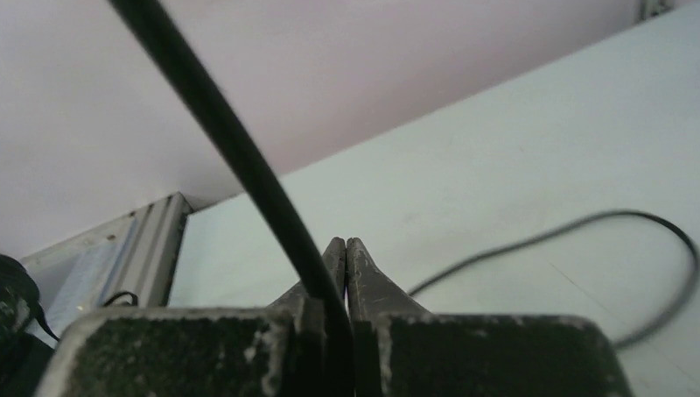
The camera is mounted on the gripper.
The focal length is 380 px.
I'd like the distance from the camera to the surface at (66, 193). A rough figure will do.
51 centimeters.
how about the surface at (421, 110), is it farther than 100 centimeters from the camera
(Y/N)
N.
At what distance from the camera does the surface at (607, 320) appear? A rough figure will do.
21 centimeters.
What's the spatial distance between the surface at (24, 36) and the surface at (421, 110)? A rough figure will do.
49 centimeters.
